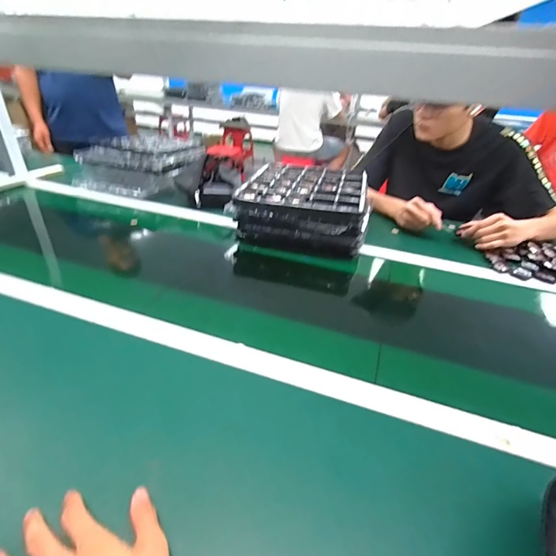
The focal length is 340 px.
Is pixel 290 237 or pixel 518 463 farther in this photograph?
pixel 290 237

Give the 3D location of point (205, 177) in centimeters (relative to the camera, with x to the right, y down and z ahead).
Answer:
(-23.1, -32.0, 108.4)

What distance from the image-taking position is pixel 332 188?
35.74 inches

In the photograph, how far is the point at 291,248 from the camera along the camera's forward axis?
33.42 inches

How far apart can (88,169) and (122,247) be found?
3.194 feet

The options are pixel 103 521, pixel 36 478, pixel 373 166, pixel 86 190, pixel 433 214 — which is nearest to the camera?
pixel 103 521

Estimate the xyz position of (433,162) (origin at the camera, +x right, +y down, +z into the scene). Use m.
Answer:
(0.516, -0.384, 1.133)

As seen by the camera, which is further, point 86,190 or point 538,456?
point 86,190

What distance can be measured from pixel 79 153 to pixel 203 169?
391 mm

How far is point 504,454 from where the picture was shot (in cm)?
40.9

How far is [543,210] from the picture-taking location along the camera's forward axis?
104.9cm

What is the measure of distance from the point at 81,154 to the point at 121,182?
173 mm

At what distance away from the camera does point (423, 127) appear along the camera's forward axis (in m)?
0.98

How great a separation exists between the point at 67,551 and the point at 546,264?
1009 mm

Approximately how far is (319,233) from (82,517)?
0.65 metres

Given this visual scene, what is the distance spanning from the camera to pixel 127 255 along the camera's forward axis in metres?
2.01

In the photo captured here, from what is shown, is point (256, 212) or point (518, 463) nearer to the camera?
point (518, 463)

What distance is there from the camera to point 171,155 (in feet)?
3.57

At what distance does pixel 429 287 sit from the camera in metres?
0.80

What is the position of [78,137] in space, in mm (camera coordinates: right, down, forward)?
(-994, -697, 1699)

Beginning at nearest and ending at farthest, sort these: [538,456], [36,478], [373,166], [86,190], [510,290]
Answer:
[36,478], [538,456], [510,290], [86,190], [373,166]

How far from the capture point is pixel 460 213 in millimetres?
1253

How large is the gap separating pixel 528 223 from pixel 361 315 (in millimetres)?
568
